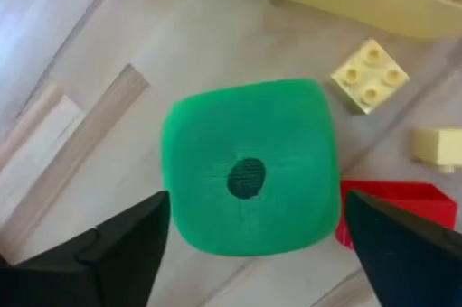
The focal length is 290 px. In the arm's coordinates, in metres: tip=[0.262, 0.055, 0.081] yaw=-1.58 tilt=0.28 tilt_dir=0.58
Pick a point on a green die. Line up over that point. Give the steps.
Green die: pixel (249, 170)
Where the gripper would land: (263, 189)
Offset right in the picture ~ -0.006 m
Offset up in the picture ~ 0.009 m
Picture right, in the arm's axes = (cos(yaw), sin(yaw)) = (cos(-1.58), sin(-1.58)) = (-0.009, -1.000)
Picture up, in the arm's axes = (-sin(yaw), cos(yaw)) = (1.000, -0.009)
Move = offset right * picture right + offset up * picture up = -0.006 * (-0.009, -1.000) + 0.009 * (1.000, -0.009) = (0.009, 0.006) m
Goal = tip + move = (0.262, 0.055) + (0.009, 0.006) = (0.271, 0.061) m
Distance to move = sqrt(0.009**2 + 0.006**2) = 0.011 m
Lined up before moving (within 0.02 m)? 0.011 < 0.02, so yes
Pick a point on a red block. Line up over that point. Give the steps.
Red block: pixel (430, 209)
Where the gripper would land: (263, 189)
Offset right in the picture ~ 0.091 m
Offset up in the picture ~ -0.019 m
Picture right, in the arm's axes = (cos(yaw), sin(yaw)) = (cos(-1.58), sin(-1.58)) = (-0.009, -1.000)
Picture up, in the arm's axes = (-sin(yaw), cos(yaw)) = (1.000, -0.009)
Move = offset right * picture right + offset up * picture up = 0.091 * (-0.009, -1.000) + (-0.019) * (1.000, -0.009) = (-0.020, -0.091) m
Goal = tip + move = (0.262, 0.055) + (-0.020, -0.091) = (0.242, -0.036) m
Distance to move = sqrt((-0.020)**2 + (-0.091)**2) = 0.093 m
Lined up before moving (within 0.02 m)? 0.093 >= 0.02, so no
